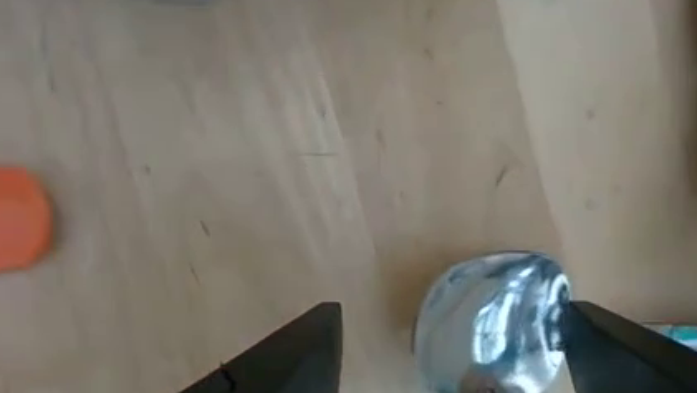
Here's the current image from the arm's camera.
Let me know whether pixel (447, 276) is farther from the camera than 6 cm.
Yep.
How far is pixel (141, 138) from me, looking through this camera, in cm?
Around 11.8 cm.
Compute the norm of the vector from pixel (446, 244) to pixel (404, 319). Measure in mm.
Around 21 mm.
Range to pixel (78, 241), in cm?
Around 11.5 cm.
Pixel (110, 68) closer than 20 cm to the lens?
Yep.
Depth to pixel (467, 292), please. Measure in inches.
Around 4.5 in.
